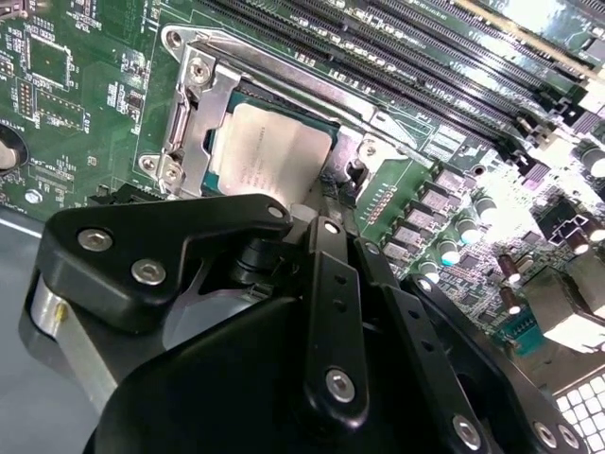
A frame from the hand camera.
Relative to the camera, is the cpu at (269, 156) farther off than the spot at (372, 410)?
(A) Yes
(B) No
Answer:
(A)
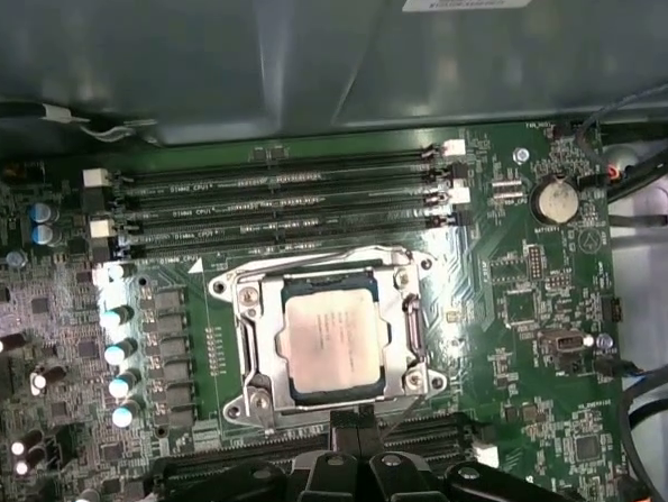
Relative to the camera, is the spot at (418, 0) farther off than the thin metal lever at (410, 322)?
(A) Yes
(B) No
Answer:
(B)
